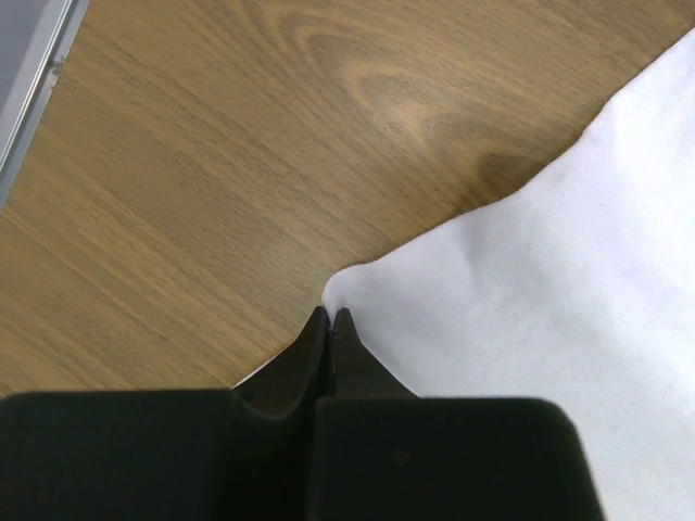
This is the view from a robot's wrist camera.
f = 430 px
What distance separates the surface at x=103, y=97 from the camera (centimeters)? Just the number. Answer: 15.5
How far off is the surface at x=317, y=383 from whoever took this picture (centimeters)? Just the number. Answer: 8.4
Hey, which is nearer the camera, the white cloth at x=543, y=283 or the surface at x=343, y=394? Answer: surface at x=343, y=394
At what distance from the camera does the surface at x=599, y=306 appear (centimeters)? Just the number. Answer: 13.1
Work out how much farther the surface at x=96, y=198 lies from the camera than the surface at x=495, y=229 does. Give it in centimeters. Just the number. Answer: 3.1
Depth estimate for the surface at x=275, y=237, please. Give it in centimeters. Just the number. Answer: 15.3
